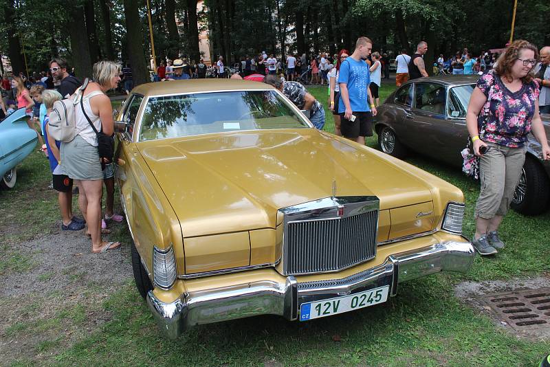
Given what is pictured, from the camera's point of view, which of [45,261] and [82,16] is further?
[82,16]

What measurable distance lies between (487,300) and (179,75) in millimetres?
8532

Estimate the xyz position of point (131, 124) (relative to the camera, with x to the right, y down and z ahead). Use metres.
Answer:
(-1.37, -0.56, 4.21)

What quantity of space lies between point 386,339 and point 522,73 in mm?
2441

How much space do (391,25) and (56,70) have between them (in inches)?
1206

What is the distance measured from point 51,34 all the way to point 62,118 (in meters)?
22.8

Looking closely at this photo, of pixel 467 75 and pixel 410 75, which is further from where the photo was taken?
pixel 410 75

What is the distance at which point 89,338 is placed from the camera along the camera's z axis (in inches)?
120

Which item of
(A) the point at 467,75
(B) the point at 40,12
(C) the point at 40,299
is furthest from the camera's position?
(B) the point at 40,12

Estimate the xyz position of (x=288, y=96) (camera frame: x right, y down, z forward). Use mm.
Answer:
(183, -1189, 6020)

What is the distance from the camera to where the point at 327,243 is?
8.66ft

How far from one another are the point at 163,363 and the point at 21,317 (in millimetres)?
1394

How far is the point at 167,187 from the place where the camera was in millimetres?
2873

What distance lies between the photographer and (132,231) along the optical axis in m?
3.22

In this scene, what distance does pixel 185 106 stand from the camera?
4.19 meters

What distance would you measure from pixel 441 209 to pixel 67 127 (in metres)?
3.22

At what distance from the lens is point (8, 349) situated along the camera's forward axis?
2.98 m

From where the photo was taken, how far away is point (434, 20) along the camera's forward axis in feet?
56.4

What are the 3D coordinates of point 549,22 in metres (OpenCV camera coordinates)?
(15.85, -9.30, 25.41)

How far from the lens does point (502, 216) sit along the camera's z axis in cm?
411

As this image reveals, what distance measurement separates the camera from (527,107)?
371 centimetres

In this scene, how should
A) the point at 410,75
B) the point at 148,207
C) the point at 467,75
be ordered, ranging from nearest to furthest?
the point at 148,207 < the point at 467,75 < the point at 410,75

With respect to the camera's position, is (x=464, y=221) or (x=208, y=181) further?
(x=464, y=221)
